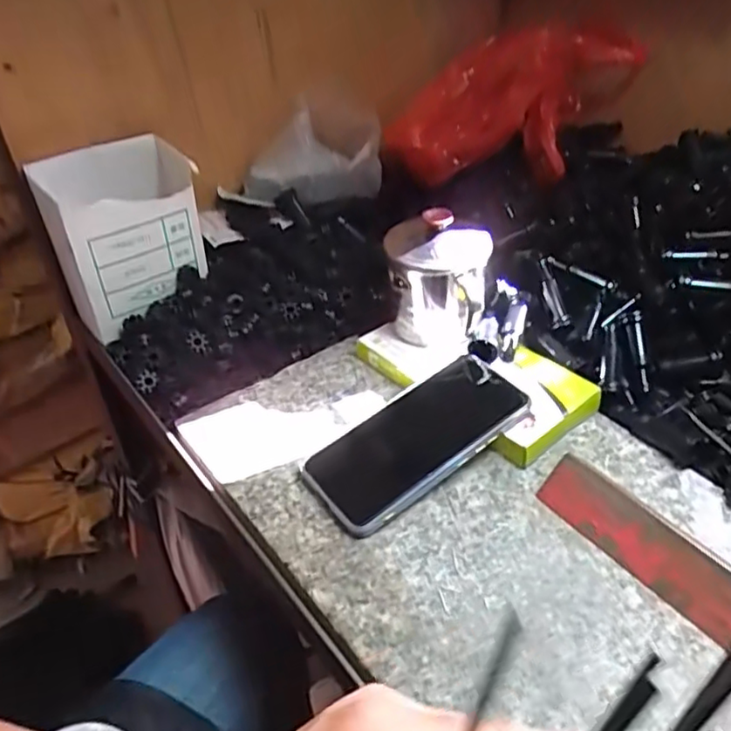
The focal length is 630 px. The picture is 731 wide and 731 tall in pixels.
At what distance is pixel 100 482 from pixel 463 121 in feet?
3.214

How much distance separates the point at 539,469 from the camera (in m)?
0.442

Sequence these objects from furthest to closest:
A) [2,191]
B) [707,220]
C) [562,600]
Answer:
[2,191], [707,220], [562,600]

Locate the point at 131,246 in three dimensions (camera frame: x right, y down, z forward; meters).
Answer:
(-0.205, -0.104, 0.553)

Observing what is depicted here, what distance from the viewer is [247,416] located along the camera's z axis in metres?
0.501

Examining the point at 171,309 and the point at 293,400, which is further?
the point at 171,309

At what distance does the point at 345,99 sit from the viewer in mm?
782

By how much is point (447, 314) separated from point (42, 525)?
43.95 inches

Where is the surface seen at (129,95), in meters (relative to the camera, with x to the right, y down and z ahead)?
(-0.213, -0.244, 0.571)

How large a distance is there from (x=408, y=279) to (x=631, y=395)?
0.195 metres

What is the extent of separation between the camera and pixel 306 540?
404 mm

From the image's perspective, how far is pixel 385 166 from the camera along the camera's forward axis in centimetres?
66.3

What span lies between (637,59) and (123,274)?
585mm

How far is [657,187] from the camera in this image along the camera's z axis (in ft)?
2.015

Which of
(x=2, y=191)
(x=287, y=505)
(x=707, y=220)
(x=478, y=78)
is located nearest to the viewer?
(x=287, y=505)

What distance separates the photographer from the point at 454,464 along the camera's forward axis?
42.5 cm

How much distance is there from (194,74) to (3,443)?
884mm

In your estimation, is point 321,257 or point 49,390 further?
point 49,390

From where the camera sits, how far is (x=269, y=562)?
39.7cm

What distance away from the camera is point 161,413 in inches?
20.46

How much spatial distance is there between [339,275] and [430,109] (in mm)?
234

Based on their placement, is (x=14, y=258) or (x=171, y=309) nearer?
(x=171, y=309)

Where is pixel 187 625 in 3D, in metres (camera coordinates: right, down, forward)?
(-0.147, 0.216, 0.524)
